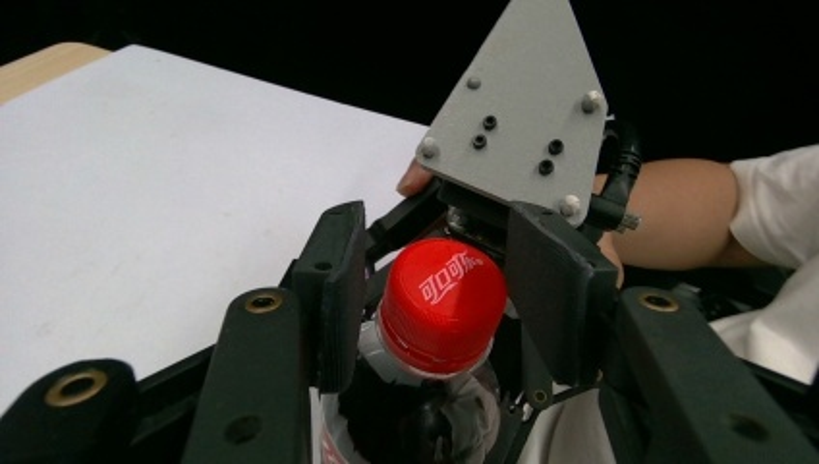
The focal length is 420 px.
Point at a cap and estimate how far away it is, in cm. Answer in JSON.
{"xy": [443, 298], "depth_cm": 10.7}
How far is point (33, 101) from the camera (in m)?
0.436
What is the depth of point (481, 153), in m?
0.136
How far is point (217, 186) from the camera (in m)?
0.406
